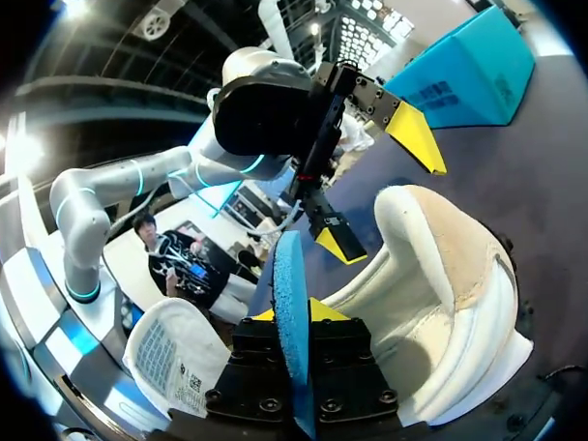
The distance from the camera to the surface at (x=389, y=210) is 6.7 centimetres.
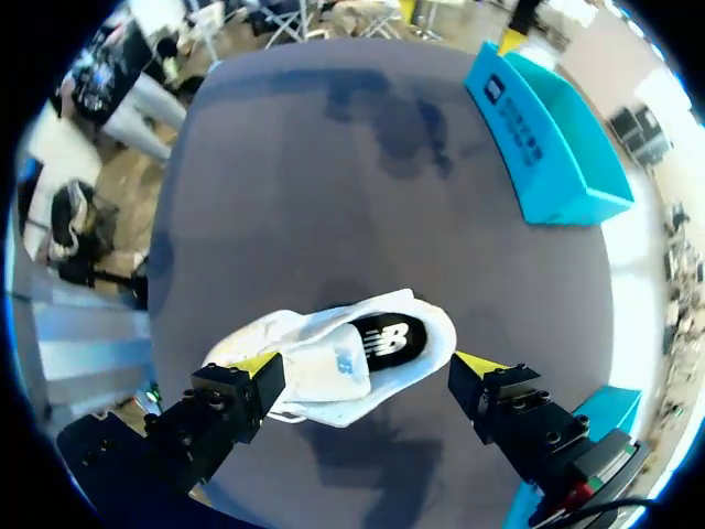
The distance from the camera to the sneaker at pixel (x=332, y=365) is 18.0 centimetres.
